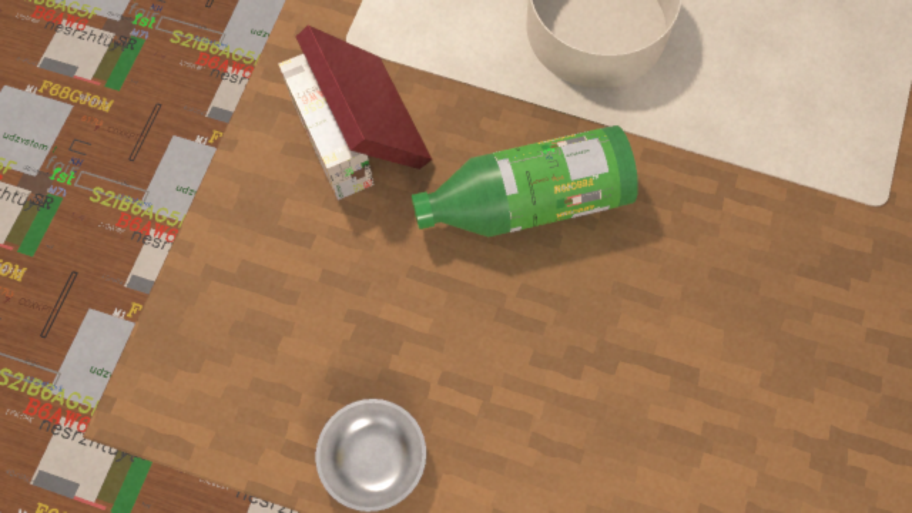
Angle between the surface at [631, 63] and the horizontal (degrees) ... 89
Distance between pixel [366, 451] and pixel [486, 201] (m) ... 0.221
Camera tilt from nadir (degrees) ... 20
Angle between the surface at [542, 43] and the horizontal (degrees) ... 89
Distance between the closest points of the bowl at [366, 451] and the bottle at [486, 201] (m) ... 0.145
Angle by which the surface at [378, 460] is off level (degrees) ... 0
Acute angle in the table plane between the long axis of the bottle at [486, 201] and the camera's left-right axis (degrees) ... 14
